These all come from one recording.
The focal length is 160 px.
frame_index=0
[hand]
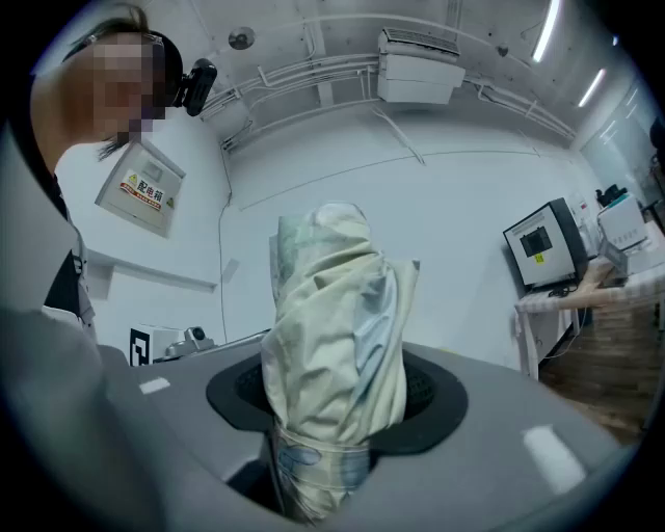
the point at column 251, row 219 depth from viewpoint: 117.5 centimetres.
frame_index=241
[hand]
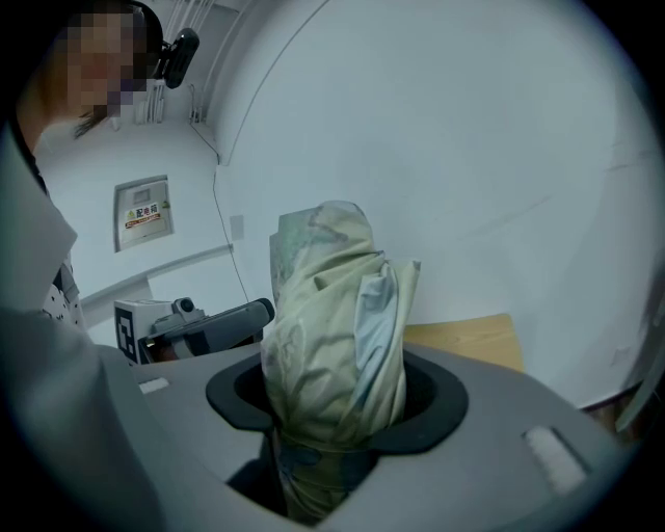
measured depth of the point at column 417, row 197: 35.3 centimetres.
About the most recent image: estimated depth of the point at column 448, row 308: 37.7 centimetres.
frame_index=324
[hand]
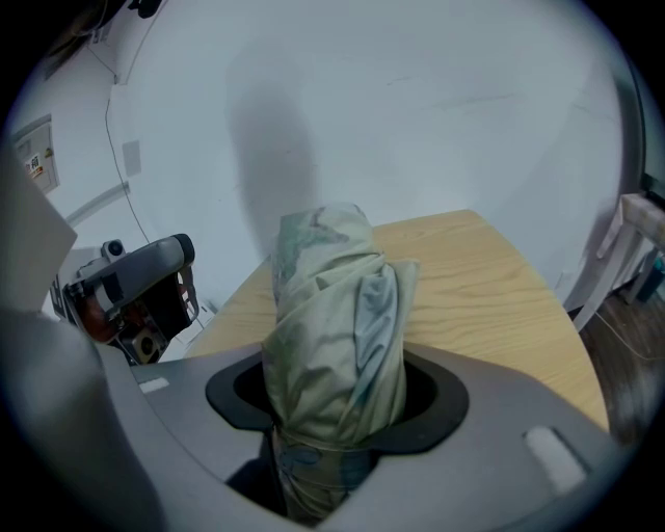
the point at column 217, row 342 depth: 23.7 centimetres.
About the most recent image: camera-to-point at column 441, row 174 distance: 26.7 centimetres.
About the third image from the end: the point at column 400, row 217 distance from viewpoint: 100.8 centimetres.
